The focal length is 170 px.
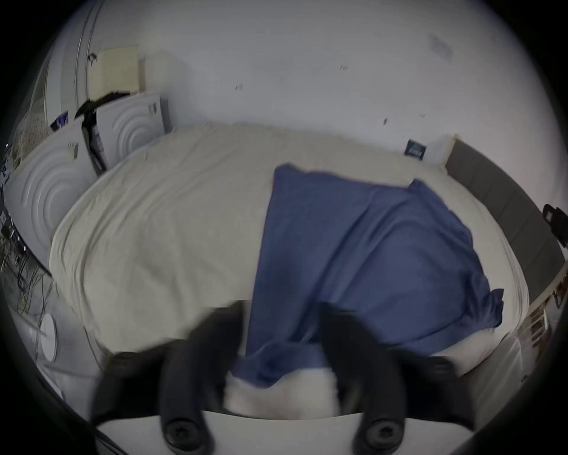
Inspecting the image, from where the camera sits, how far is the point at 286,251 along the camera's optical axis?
0.853 feet

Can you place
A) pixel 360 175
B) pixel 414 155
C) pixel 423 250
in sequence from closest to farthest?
1. pixel 423 250
2. pixel 360 175
3. pixel 414 155

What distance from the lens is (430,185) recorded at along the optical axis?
53.9 centimetres

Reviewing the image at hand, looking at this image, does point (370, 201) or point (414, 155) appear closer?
point (370, 201)

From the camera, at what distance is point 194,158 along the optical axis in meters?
0.482

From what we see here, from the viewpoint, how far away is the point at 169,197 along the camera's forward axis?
1.080 feet

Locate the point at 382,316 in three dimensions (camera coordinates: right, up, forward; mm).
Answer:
(134, -121, 185)

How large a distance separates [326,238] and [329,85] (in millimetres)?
1016

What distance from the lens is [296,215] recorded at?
0.318 meters

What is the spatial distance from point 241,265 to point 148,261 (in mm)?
166

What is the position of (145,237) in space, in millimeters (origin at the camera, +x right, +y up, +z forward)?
(-263, -17, 250)

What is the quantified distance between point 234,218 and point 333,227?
0.607 ft

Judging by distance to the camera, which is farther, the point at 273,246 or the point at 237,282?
the point at 273,246

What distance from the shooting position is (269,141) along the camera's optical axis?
2.076 feet

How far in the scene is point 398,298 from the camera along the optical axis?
8.08 inches

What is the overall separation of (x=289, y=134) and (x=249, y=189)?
556 millimetres

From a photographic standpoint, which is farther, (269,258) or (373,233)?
(373,233)

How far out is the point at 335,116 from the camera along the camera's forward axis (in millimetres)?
884

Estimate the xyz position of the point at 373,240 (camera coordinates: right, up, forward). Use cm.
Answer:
(16.7, -2.2, 28.8)

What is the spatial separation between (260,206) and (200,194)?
0.483ft

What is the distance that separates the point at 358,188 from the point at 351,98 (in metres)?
0.815

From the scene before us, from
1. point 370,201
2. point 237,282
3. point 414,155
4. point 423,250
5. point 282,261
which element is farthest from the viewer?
point 414,155

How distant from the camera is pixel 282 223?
0.990ft
